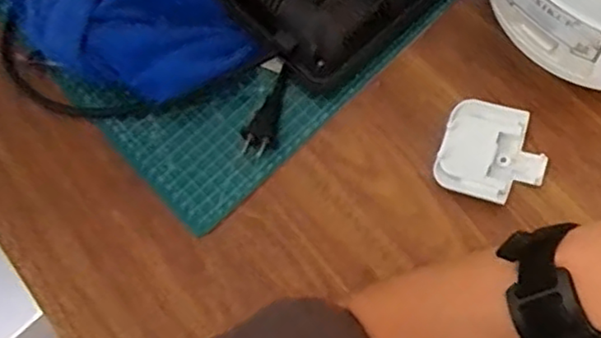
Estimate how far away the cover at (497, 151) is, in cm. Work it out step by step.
Endpoints: (442, 138), (547, 167)
Real size ≈ 8.3 cm
Size in the image = √((547 - 442)² + (167 - 138)²) = 109 px
Focal length ≈ 660 px
Depth = focal length × real size / size in the image = 660 × 8.3 / 109 = 50.3 cm
